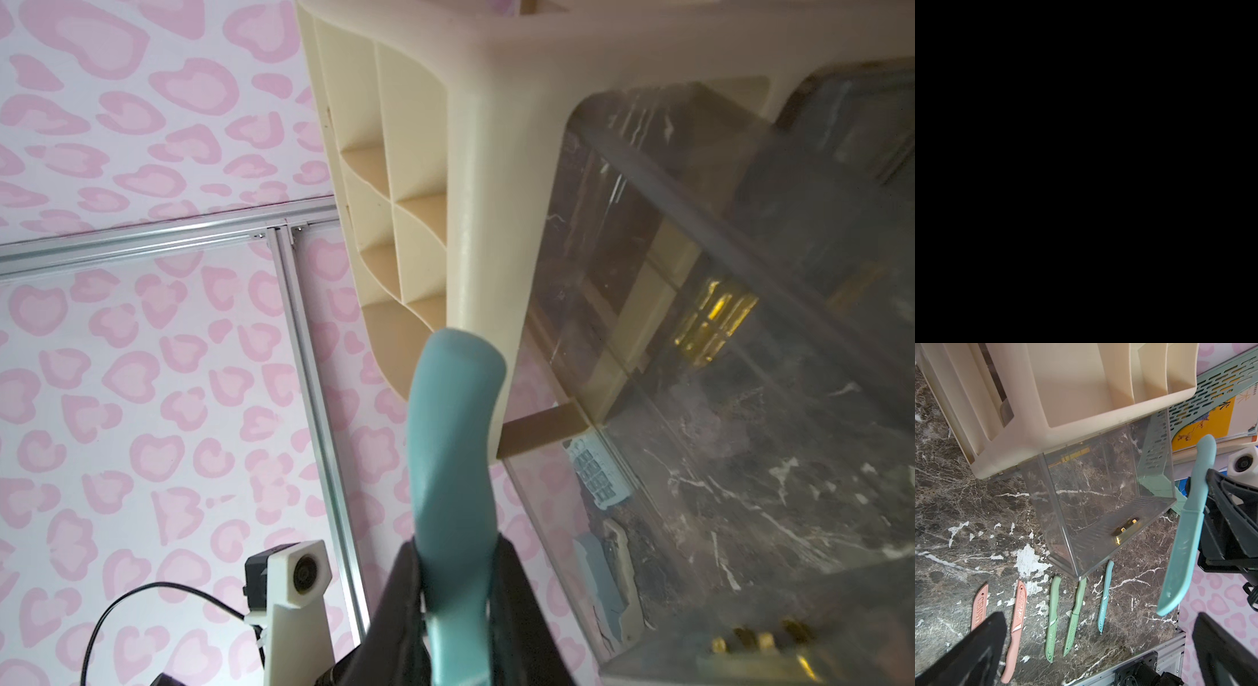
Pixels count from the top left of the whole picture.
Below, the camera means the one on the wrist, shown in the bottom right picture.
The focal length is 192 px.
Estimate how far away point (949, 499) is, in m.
0.284
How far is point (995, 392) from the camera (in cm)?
16.5
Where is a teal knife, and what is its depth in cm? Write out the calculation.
Position in the image: (1185, 533)
Opposite edges: (1169, 612), (1213, 436)
Span in the image = √((1213 - 1169)² + (612 - 436)²) = 181 px
Physical span ≈ 15.5 cm
Distance = focal length × physical span / span in the image = 192 × 15.5 / 181 = 16.4 cm
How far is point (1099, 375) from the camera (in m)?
0.157
